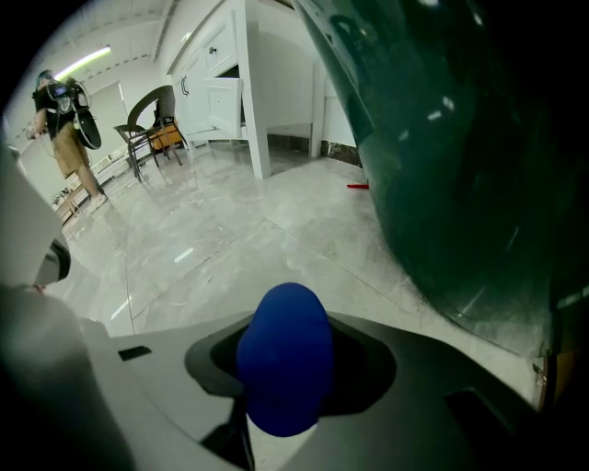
Input: What distance is there between the surface at 235,294 and the surface at 350,272?
Output: 8.4 inches
Input: Tell me how far it is between the surface at 208,182 and the surface at 370,297.
Output: 28.1 inches
Input: camera to the surface at 383,303 distance pls
Output: 8.2 inches
Input: The surface at 362,224 from the surface at 365,309, distance?
Output: 8.7 inches
Input: Of the two, the surface at 350,272 and the surface at 370,297, which is closest to the camera?
Output: the surface at 370,297
Input: How far from the camera would you say the surface at 235,294 is?
Output: 8.8 inches
Input: Compute the depth of the surface at 208,182 in camera coordinates.
Output: 21.5 inches
Input: Work out how much farther the surface at 362,224 lies from the camera than the surface at 365,309 does.
Output: 5.5 inches
